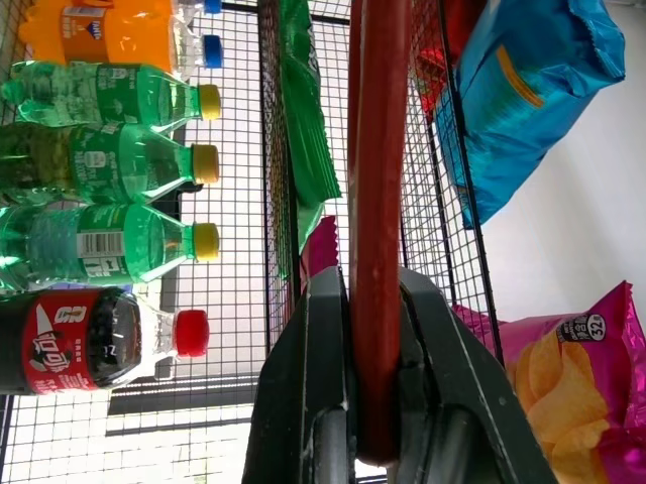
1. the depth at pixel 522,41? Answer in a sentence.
From where the picture was taken, pixel 522,41 is about 22.5 centimetres away.
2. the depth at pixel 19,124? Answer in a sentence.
From where the picture was taken, pixel 19,124 is about 27.6 centimetres away.
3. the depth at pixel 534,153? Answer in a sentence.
From where the picture was taken, pixel 534,153 is about 27.1 centimetres away.
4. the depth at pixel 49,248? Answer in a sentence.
From where the picture was taken, pixel 49,248 is about 26.5 centimetres away.
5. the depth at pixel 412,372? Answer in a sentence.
From where the picture was taken, pixel 412,372 is about 6.1 centimetres away.
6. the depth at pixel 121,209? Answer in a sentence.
From where the picture was taken, pixel 121,209 is about 28.3 centimetres away.
